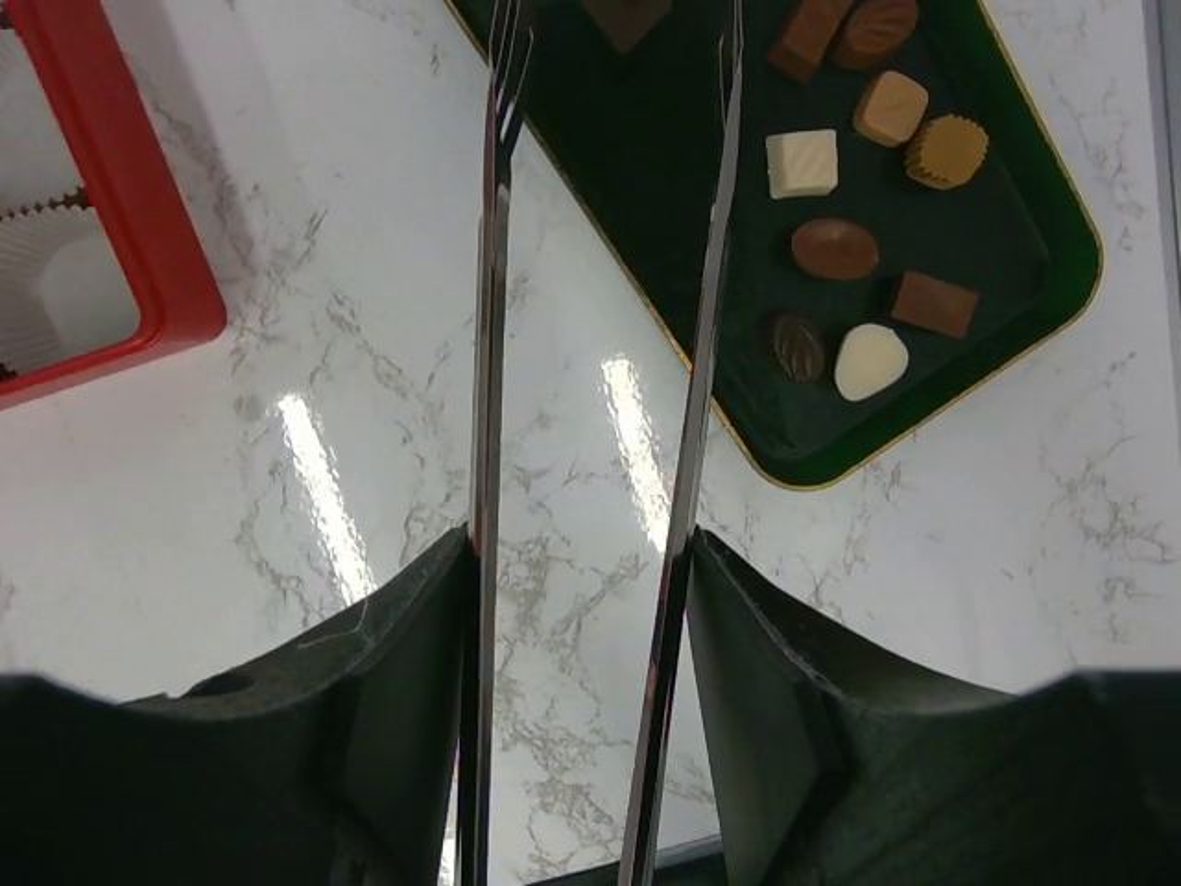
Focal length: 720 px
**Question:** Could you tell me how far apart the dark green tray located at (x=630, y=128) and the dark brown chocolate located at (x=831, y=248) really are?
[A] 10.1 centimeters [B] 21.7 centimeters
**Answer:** A

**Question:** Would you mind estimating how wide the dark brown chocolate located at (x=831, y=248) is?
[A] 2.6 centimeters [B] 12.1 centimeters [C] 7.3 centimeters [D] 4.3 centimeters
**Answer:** A

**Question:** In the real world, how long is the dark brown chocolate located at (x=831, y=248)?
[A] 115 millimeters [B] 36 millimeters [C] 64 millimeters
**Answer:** B

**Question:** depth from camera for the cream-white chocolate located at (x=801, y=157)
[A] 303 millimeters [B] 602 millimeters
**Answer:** A

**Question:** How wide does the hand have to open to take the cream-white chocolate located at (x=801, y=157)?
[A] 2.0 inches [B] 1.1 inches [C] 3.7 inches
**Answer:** B

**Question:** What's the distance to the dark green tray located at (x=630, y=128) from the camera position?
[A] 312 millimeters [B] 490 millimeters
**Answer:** A

